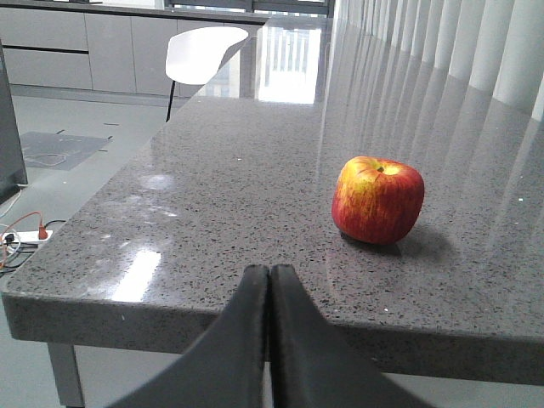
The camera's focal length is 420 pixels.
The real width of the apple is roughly 67 mm.
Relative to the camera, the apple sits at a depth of 318 mm.
